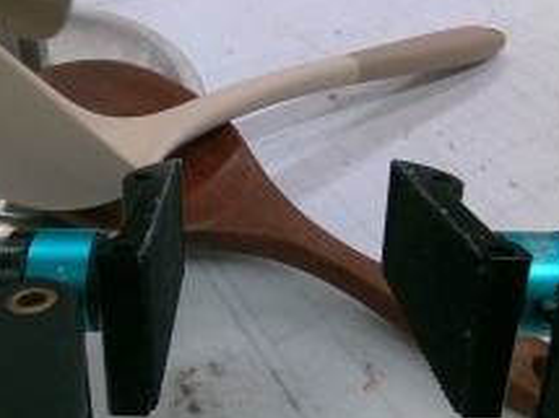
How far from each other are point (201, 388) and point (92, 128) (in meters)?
0.08

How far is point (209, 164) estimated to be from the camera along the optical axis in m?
0.20

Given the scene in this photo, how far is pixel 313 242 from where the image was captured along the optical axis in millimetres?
187

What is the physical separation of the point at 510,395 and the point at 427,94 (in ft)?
0.51

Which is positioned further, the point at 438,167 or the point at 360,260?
the point at 438,167

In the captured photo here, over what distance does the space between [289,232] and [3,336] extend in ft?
0.43

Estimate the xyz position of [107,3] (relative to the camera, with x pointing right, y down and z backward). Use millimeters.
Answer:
(-91, -109, -289)

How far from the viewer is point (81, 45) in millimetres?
256

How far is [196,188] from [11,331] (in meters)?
0.13

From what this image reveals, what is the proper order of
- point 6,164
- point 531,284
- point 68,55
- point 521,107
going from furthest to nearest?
point 521,107, point 68,55, point 6,164, point 531,284

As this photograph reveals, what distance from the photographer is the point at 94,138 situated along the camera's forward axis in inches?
6.34

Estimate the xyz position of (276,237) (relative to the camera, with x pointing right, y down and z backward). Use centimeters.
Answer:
(-0.1, 0.9, -18.4)

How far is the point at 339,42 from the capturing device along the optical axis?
305 millimetres

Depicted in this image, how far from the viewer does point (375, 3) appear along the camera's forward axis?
1.114 ft

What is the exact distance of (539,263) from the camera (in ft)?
0.27

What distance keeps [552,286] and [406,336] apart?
4.65 inches

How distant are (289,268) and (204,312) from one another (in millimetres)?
36

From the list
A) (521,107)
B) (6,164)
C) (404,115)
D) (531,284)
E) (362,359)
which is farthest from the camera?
(521,107)

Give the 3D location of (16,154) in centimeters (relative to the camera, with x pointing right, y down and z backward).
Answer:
(-7.7, -1.6, -15.8)

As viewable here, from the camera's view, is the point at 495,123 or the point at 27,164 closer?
the point at 27,164

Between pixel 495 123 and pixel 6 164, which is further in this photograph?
pixel 495 123

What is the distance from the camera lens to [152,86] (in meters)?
0.21

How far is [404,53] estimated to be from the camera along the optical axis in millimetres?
267
